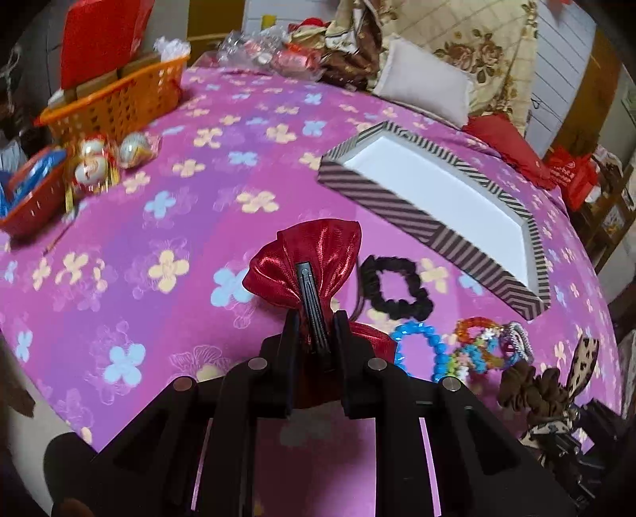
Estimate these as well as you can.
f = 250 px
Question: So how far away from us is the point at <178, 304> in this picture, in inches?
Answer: Roughly 6.6in from the viewpoint.

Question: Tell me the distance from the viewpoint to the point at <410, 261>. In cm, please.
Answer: Roughly 21.3cm from the viewpoint.

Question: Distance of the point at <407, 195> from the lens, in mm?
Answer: Roughly 301mm from the viewpoint.

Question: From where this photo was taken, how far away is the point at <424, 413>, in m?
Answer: About 0.065m.

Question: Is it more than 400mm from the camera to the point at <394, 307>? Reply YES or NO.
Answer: NO

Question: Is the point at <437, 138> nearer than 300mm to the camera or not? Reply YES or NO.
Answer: NO

